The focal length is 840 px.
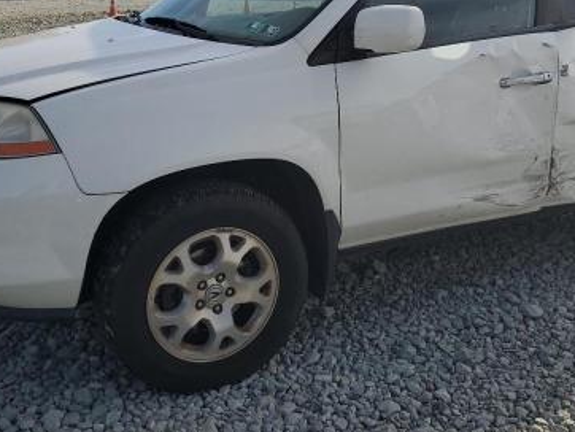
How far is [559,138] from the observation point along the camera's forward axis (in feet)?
12.3

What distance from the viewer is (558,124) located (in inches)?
146

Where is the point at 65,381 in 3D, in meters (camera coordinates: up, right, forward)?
(-0.63, -0.85, 3.32)

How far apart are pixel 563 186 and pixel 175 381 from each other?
1.97 metres

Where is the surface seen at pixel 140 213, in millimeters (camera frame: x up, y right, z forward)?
(10, -508, 2961)

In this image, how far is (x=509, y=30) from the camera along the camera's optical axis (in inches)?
141

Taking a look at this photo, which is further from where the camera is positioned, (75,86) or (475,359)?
(475,359)

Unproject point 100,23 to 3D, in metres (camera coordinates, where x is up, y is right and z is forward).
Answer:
(0.95, -0.92, 4.16)

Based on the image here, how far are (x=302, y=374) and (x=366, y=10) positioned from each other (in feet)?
4.71

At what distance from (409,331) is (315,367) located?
1.67 feet

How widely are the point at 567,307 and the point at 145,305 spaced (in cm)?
200

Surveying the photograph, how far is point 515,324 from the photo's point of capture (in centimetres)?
371

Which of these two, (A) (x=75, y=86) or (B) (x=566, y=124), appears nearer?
(A) (x=75, y=86)

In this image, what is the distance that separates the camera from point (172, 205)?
2956 millimetres

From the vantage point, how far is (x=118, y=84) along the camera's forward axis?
2.92m

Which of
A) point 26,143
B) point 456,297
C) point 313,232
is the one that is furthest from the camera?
point 456,297

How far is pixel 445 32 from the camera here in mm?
3434

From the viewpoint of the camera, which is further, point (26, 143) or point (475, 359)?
point (475, 359)

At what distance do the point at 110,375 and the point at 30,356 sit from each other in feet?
1.29

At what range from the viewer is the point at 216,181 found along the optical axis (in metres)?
3.08

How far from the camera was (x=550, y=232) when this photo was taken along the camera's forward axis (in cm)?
479

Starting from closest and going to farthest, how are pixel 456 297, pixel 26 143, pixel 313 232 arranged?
1. pixel 26 143
2. pixel 313 232
3. pixel 456 297

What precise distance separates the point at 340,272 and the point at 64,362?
4.79 ft
